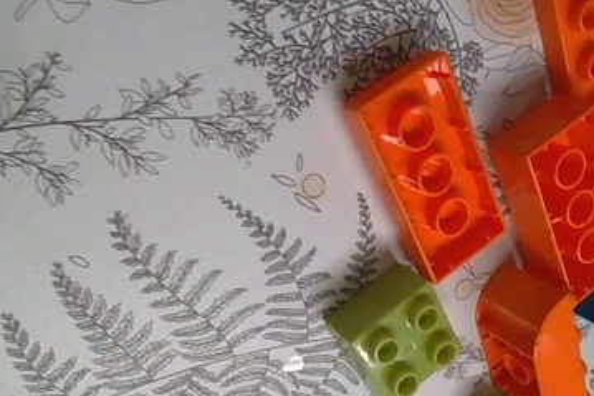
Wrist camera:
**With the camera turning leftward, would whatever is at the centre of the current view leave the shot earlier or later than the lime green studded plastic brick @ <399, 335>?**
later

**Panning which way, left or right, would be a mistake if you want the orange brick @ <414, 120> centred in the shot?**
left

